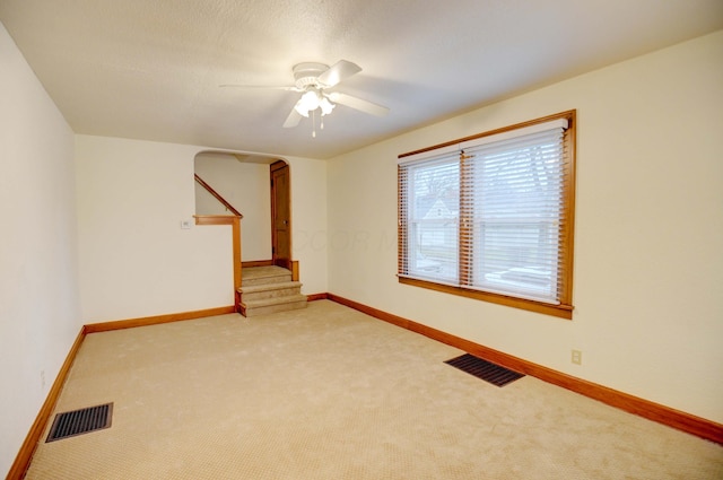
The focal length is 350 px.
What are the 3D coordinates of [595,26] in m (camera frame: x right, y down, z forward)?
(1.31, -1.20, 1.94)

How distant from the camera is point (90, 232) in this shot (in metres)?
4.21

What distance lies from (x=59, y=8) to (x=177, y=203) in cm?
321

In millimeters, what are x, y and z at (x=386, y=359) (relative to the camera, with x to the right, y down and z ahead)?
(246, 1157, 3340)

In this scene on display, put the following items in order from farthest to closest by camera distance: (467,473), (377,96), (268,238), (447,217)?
(268,238), (447,217), (377,96), (467,473)

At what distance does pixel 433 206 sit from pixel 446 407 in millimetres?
2175

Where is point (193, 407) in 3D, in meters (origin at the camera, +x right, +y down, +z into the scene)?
(-1.21, 1.21, 2.50)

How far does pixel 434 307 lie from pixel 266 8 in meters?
3.21

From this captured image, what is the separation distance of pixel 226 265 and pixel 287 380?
2686mm

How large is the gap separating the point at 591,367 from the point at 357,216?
11.2 feet

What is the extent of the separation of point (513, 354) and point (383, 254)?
211cm

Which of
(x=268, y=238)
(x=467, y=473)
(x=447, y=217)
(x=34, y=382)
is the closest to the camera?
(x=467, y=473)

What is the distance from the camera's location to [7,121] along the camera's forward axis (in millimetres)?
1913

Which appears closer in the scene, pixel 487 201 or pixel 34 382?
pixel 34 382

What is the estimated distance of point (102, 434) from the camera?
2170 mm

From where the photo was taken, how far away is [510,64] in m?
2.40

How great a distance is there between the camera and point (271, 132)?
4.08 metres

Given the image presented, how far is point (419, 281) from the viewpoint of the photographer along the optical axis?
4.14m

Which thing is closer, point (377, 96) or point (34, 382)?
point (34, 382)

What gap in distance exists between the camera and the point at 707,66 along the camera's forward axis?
6.75 ft

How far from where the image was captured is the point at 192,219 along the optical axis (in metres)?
4.84

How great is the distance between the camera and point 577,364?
8.75 feet

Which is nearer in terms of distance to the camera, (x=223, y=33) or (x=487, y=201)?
(x=223, y=33)
